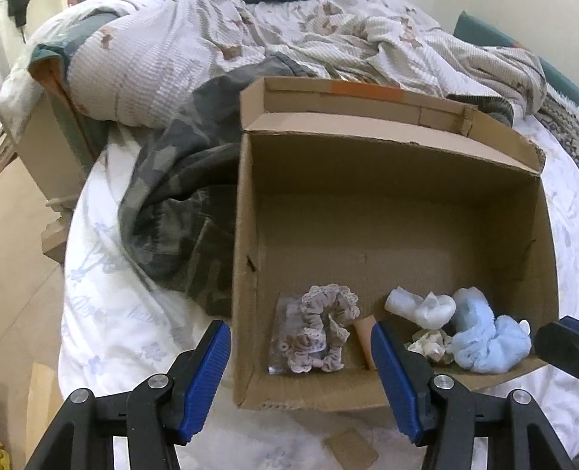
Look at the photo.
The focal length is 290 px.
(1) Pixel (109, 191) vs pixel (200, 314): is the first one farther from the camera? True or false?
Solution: True
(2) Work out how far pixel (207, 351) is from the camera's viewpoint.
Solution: 3.6in
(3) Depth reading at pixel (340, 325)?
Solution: 9.3in
